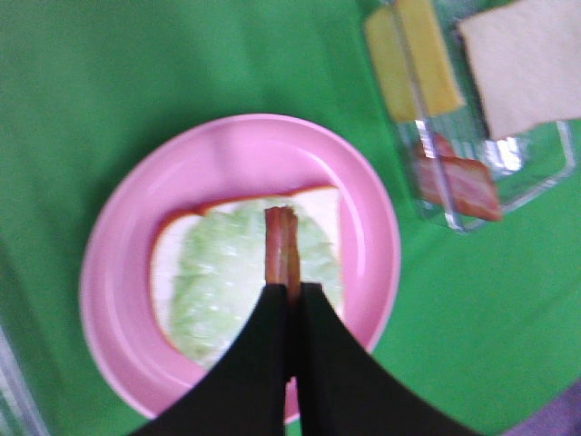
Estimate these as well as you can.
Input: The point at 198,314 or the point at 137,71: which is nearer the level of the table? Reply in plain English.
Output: It's the point at 137,71.
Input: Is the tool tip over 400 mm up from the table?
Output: No
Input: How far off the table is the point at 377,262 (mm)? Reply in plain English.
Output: Its height is 23 mm.
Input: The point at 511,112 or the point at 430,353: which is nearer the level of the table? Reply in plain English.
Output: The point at 430,353 is lower.
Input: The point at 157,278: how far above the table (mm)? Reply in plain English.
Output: Its height is 21 mm.
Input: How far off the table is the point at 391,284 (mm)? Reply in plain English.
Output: Its height is 31 mm.
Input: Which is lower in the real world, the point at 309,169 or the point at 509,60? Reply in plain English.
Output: The point at 309,169 is lower.
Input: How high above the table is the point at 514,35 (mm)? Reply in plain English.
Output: Its height is 48 mm.
